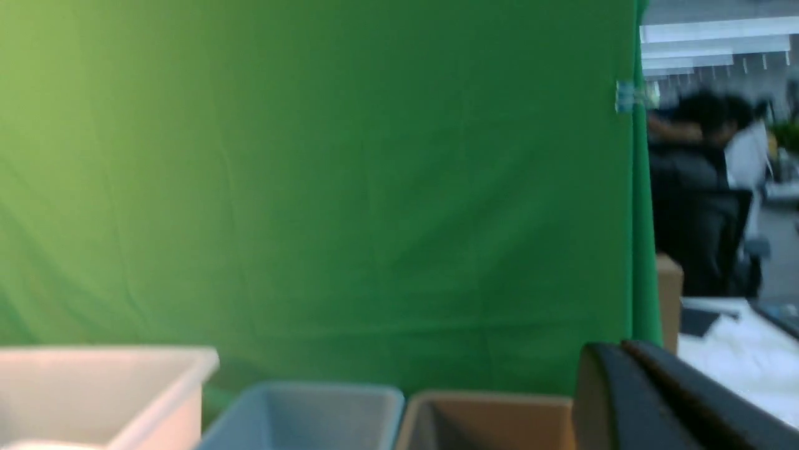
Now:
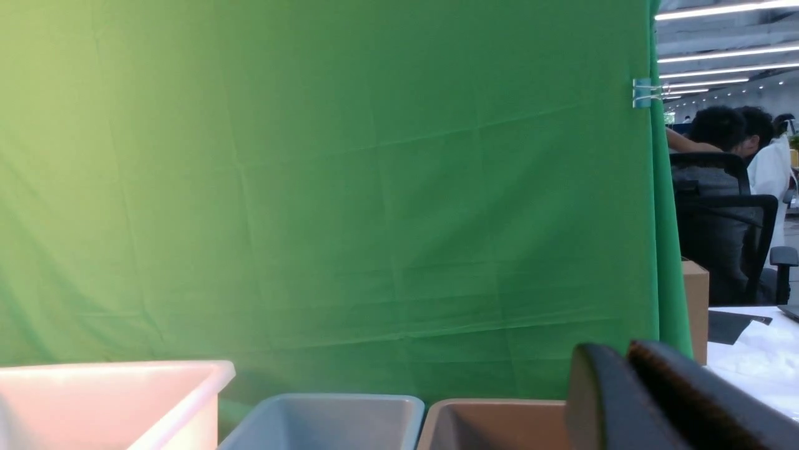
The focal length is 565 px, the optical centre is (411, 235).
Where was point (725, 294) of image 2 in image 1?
[699, 283]
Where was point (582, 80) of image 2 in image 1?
[568, 85]
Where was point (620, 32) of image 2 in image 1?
[606, 39]
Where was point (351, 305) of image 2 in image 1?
[334, 297]
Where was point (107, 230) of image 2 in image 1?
[89, 216]
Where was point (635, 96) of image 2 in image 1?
[618, 99]
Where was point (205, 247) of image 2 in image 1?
[188, 236]
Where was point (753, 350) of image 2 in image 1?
[722, 346]
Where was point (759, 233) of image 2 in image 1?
[734, 225]
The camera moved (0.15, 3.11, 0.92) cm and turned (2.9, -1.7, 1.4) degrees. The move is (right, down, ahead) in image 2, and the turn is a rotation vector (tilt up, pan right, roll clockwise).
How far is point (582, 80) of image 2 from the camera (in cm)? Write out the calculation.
In image 1: (568, 85)
Lens distortion: small
With the camera's turn undone = (568, 85) rotated by (-2.9, 1.7, -1.4) degrees = (581, 110)
Parallax in y = 110 - 80 = 30 px
Pixels from centre = 110 - 235 = -125 px
Depth = (focal length · move down - pixels from centre · move ahead) / parallax = (565 · 3.11 - (-125) · 0.92) / 30 = (1757.15 - (-115)) / 30 = 1872.15 / 30 = 62.4 cm
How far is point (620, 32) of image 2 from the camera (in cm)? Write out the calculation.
In image 1: (606, 39)
Lens distortion: small
With the camera's turn undone = (606, 39) rotated by (-2.9, 1.7, -1.4) degrees = (617, 64)
Parallax in y = 64 - 32 = 32 px
Pixels from centre = 64 - 235 = -171 px
Depth = (focal length · move down - pixels from centre · move ahead) / parallax = (565 · 3.11 - (-171) · 0.92) / 32 = (1757.15 - (-157.32)) / 32 = 1914.47 / 32 = 59.8 cm
